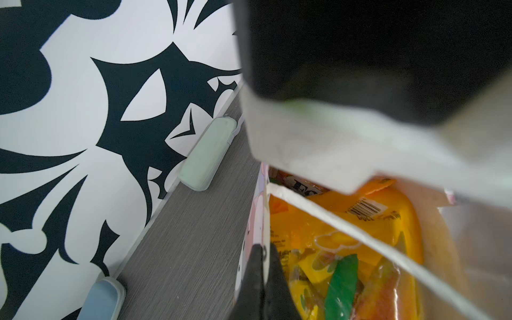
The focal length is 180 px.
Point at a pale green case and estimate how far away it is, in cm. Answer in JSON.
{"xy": [200, 167], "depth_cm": 39.5}
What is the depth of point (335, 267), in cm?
13.8
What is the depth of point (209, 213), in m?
0.395
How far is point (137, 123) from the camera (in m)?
0.360
